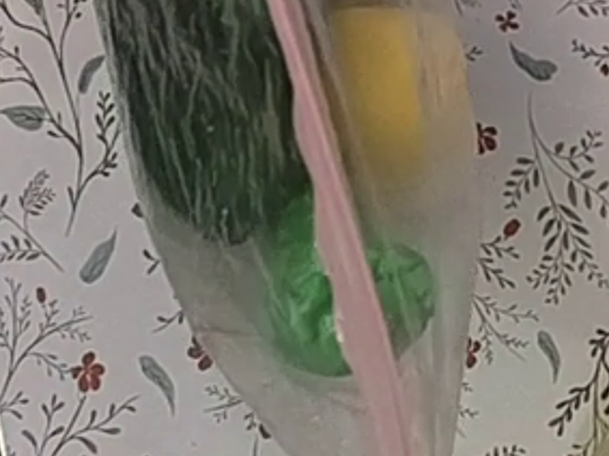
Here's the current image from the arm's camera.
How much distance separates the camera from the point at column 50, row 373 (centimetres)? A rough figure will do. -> 36 centimetres.
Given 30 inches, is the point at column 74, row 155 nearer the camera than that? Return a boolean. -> True
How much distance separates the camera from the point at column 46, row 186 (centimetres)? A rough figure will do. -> 38 centimetres.
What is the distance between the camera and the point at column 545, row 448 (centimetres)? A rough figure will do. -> 31 centimetres.
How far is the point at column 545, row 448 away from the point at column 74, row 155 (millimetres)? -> 281 millimetres.
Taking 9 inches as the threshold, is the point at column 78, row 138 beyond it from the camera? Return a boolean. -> True
